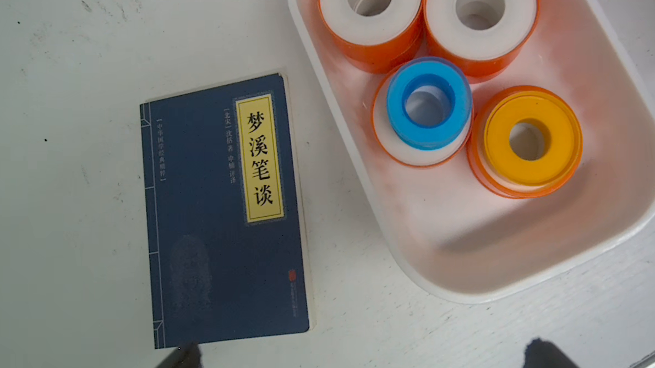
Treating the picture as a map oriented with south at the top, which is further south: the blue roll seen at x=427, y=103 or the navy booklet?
the blue roll

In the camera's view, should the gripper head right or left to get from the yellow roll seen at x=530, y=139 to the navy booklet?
left

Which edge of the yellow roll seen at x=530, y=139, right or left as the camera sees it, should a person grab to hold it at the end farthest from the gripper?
right

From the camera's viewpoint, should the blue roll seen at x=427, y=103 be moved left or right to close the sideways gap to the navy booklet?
left

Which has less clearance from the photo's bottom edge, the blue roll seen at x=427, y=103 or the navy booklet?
the navy booklet

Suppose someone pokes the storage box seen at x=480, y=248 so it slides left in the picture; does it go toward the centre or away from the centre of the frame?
toward the centre

